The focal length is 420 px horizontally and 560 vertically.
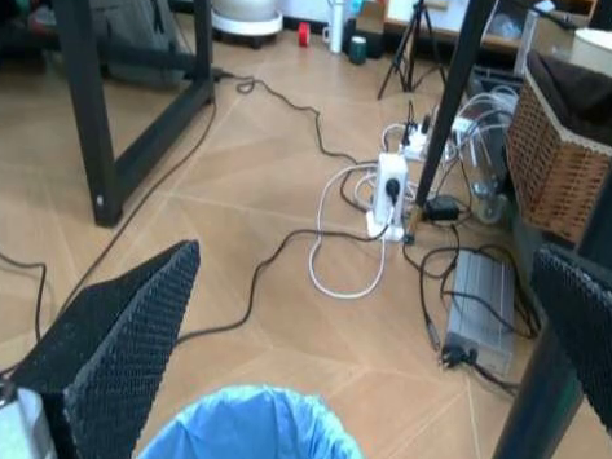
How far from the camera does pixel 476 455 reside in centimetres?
69.1

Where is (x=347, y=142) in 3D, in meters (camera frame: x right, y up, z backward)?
(0.154, 0.234, -1.506)

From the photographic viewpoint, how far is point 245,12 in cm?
209.9

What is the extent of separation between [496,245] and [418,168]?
378mm

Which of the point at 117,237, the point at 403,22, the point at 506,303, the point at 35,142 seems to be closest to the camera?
the point at 506,303

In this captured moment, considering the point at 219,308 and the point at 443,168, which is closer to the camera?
the point at 219,308

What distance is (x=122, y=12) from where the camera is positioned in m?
1.578

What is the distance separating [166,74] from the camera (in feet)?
5.479

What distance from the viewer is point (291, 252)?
1049mm

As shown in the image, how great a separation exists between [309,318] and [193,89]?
912 mm

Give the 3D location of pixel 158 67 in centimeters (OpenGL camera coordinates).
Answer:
(-55.1, 45.6, -162.4)

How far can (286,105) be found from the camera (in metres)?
1.705

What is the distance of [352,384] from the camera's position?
0.781 metres

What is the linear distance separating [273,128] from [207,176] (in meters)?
0.356

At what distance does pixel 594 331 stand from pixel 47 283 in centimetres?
104.4

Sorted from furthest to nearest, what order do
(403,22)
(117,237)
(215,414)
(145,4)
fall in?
(403,22)
(145,4)
(117,237)
(215,414)

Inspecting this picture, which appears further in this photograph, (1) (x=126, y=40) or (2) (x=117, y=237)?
(1) (x=126, y=40)

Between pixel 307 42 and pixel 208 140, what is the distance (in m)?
1.036

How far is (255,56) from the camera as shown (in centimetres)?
210.9

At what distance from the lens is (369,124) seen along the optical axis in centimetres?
163.2

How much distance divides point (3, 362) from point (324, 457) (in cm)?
66.9

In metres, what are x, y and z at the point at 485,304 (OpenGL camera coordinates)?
(0.377, -0.117, -0.842)

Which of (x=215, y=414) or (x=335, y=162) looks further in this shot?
(x=335, y=162)
